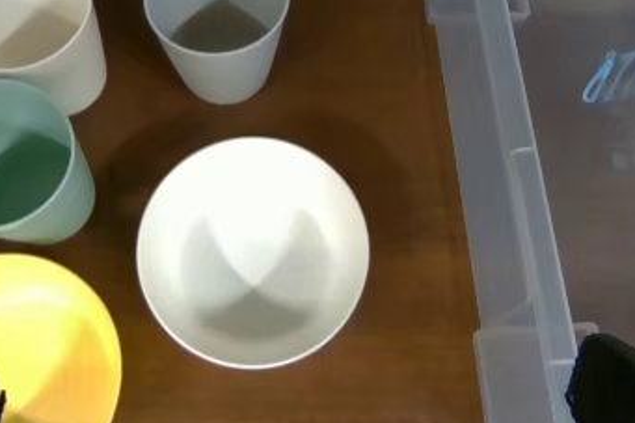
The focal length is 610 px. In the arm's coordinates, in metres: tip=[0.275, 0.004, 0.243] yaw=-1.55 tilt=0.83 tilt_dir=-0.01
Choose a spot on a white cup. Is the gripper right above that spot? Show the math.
White cup: pixel (17, 21)
Going straight down, the gripper lands at: (272, 384)
Gap right in the picture ≈ -0.157 m
Gap up in the picture ≈ 0.202 m
Picture right, in the arm's axes = (cos(yaw), sin(yaw)) = (cos(-1.55), sin(-1.55)) = (0.021, -1.000)
Picture up, in the arm's axes = (-sin(yaw), cos(yaw)) = (1.000, 0.021)
Move = gap right × picture right + gap up × picture up = -0.157 × (0.021, -1.000) + 0.202 × (1.000, 0.021) = (0.199, 0.161) m
Target = tip + move = (0.275, 0.004) + (0.199, 0.161) = (0.474, 0.165) m
Length of the move = √(0.199² + 0.161²) = 0.256 m
Lined up (within 0.02 m)? 0.256 ≥ 0.02, so no
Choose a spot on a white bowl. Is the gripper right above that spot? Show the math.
White bowl: pixel (254, 228)
Going straight down, the gripper lands at: (272, 384)
Gap right in the picture ≈ -0.012 m
Gap up in the picture ≈ 0.087 m
Picture right, in the arm's axes = (cos(yaw), sin(yaw)) = (cos(-1.55), sin(-1.55)) = (0.021, -1.000)
Picture up, in the arm's axes = (-sin(yaw), cos(yaw)) = (1.000, 0.021)
Move = gap right × picture right + gap up × picture up = -0.012 × (0.021, -1.000) + 0.087 × (1.000, 0.021) = (0.087, 0.014) m
Target = tip + move = (0.275, 0.004) + (0.087, 0.014) = (0.362, 0.018) m
Length of the move = √(0.087² + 0.014²) = 0.088 m
Lined up (within 0.02 m)? 0.088 ≥ 0.02, so no
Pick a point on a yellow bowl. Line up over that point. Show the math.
Yellow bowl: pixel (4, 300)
Going straight down, the gripper lands at: (272, 384)
Gap right in the picture ≈ -0.149 m
Gap up in the picture ≈ 0.042 m
Picture right, in the arm's axes = (cos(yaw), sin(yaw)) = (cos(-1.55), sin(-1.55)) = (0.021, -1.000)
Picture up, in the arm's axes = (-sin(yaw), cos(yaw)) = (1.000, 0.021)
Move = gap right × picture right + gap up × picture up = -0.149 × (0.021, -1.000) + 0.042 × (1.000, 0.021) = (0.039, 0.150) m
Target = tip + move = (0.275, 0.004) + (0.039, 0.150) = (0.314, 0.154) m
Length of the move = √(0.039² + 0.150²) = 0.155 m
Lined up to begin with (within 0.02 m)? 0.155 ≥ 0.02, so no
